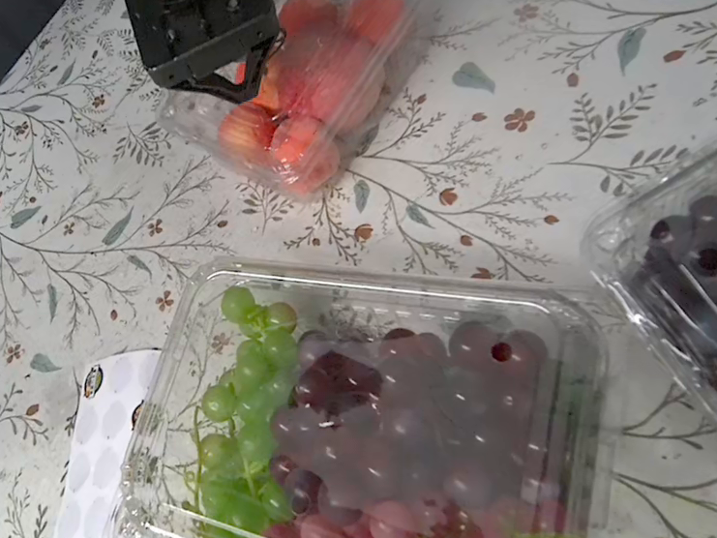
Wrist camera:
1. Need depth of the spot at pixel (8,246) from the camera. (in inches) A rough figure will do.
20 in
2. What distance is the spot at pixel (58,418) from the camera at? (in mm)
415 mm
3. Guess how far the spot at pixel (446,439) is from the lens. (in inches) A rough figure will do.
11 in
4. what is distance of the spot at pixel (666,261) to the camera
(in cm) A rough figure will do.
28 cm
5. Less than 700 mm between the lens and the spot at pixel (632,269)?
yes
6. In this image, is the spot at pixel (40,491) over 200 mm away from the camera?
yes
